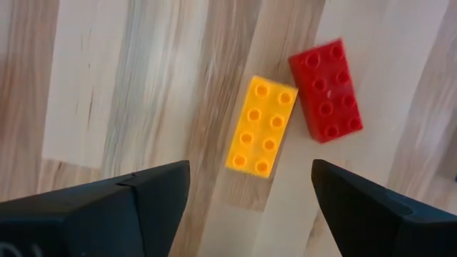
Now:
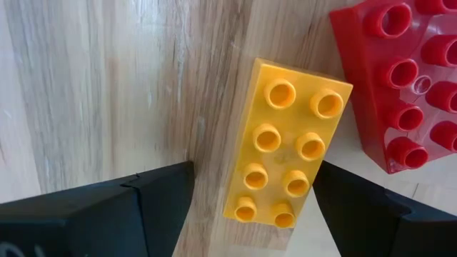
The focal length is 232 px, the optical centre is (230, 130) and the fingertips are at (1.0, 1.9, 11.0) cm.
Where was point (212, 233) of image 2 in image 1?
[213, 193]
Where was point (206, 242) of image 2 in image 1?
[209, 200]
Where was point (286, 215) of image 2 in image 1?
[263, 164]
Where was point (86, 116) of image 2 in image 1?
[149, 103]
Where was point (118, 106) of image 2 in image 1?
[170, 97]
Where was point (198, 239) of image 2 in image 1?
[203, 198]
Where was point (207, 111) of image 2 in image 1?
[220, 103]
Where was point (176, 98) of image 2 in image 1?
[204, 94]
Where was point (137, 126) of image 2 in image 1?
[179, 108]
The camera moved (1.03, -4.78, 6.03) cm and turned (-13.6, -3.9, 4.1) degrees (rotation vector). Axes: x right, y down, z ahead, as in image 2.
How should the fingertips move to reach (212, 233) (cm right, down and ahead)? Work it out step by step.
Match in image 1: (213, 193)
Lens distortion: small
With the camera's turn undone = (213, 193) rotated by (13.6, 3.9, -4.1) degrees = (232, 137)
Disparity in y = 137 - 233 = -96 px
Pixels from centre = 137 - 130 = 7 px
Depth = (focal length * move down - pixels from centre * move ahead) / disparity = (232 * (-4.78) - 7 * 6.03) / (-96) = (-1108.96 - 42.21) / (-96) = -1151.17 / (-96) = 12.0 cm
Right of the camera = (x - centre x) * depth / focal length = (212 - 230) * 12.0 / 232 = -0.9 cm
Down from the camera = (y - centre y) * depth / focal length = (233 - 130) * 12.0 / 232 = 5.3 cm
Offset = (right, down, depth) - fingertips = (-0.9, 5.3, 12.0) - (1.0, 1.9, 11.0) = (-1.9, 3.4, 1.0) cm
Is that point where the fingertips would close? no
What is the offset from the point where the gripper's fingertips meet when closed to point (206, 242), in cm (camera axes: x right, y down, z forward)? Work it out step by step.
Match in image 1: (209, 200)
Lens distortion: small
With the camera's turn undone = (209, 200) rotated by (13.6, 3.9, -4.1) degrees = (228, 144)
Disparity in y = 144 - 242 = -98 px
Pixels from centre = 144 - 130 = 14 px
Depth = (focal length * move down - pixels from centre * move ahead) / disparity = (232 * (-4.78) - 14 * 6.03) / (-98) = (-1108.96 - 84.42) / (-98) = -1193.38 / (-98) = 12.2 cm
Right of the camera = (x - centre x) * depth / focal length = (206 - 230) * 12.2 / 232 = -1.3 cm
Down from the camera = (y - centre y) * depth / focal length = (242 - 130) * 12.2 / 232 = 5.9 cm
Offset = (right, down, depth) - fingertips = (-1.3, 5.9, 12.2) - (1.0, 1.9, 11.0) = (-2.3, 4.0, 1.2) cm
Is that point where the fingertips would close? no
